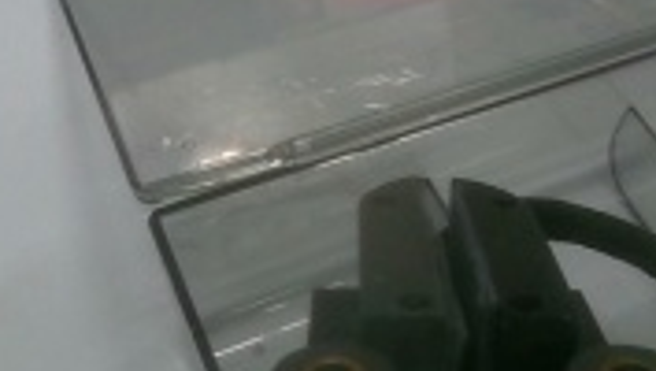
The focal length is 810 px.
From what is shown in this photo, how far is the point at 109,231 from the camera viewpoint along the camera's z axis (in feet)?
0.660

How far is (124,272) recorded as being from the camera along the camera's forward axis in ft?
0.640

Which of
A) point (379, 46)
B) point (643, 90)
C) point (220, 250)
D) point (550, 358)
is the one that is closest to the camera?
point (550, 358)

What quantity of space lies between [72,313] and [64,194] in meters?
0.034

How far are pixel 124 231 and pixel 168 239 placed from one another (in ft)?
0.146

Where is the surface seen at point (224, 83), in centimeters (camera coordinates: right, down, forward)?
(-2.8, -2.8, 22.4)

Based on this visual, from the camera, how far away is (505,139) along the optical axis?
19.1cm

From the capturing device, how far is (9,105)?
221mm

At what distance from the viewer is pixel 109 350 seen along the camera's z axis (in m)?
0.184

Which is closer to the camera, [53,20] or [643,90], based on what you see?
[643,90]

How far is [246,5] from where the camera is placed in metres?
0.244

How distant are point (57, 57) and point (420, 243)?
17.1 cm

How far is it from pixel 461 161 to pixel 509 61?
58 millimetres

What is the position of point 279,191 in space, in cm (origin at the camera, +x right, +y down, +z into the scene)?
(-1.0, 0.1, 16.7)

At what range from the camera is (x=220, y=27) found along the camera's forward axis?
0.238m

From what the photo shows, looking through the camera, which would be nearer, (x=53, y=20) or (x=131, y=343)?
(x=131, y=343)

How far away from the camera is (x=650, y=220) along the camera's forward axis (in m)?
0.204

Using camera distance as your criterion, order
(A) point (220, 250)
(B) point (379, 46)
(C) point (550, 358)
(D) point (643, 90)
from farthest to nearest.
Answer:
(B) point (379, 46) > (D) point (643, 90) > (A) point (220, 250) > (C) point (550, 358)

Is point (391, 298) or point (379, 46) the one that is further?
point (379, 46)

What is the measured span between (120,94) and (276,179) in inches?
2.97

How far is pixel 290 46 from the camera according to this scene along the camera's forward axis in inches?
9.27

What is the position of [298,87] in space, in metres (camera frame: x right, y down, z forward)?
(-0.008, -0.027, 0.226)
